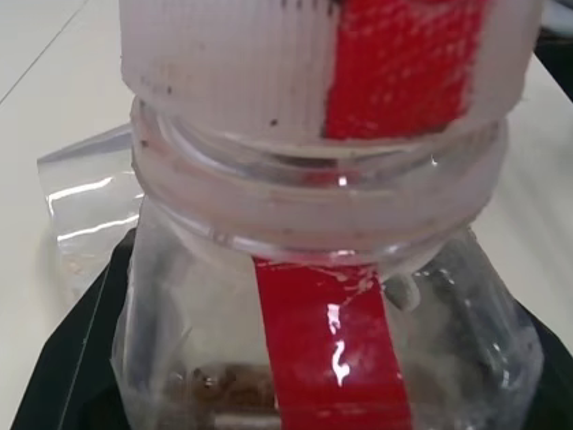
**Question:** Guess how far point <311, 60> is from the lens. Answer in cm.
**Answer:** Maybe 6.0 cm.

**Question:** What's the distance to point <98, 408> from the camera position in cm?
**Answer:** Maybe 6.0 cm.

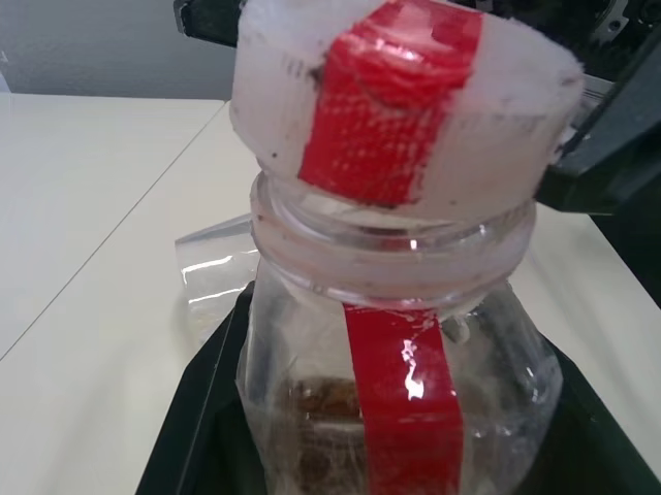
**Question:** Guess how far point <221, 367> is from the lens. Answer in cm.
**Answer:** Maybe 6.5 cm.

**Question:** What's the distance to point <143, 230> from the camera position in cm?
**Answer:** Maybe 32.0 cm.

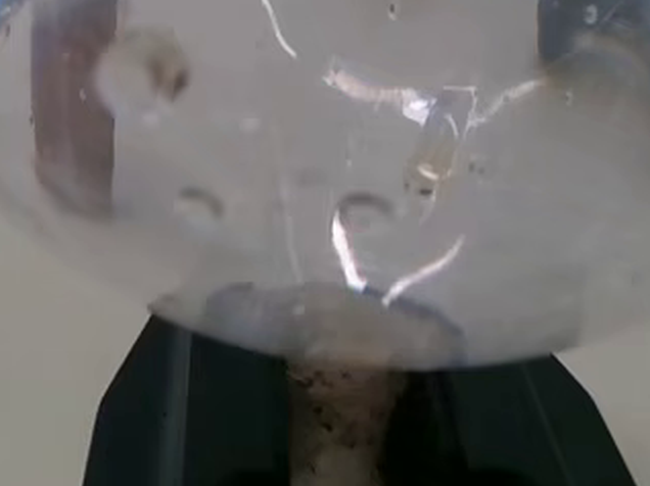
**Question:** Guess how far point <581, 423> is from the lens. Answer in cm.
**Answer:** Maybe 7.1 cm.

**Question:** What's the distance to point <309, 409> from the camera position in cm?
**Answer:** Maybe 7.4 cm.

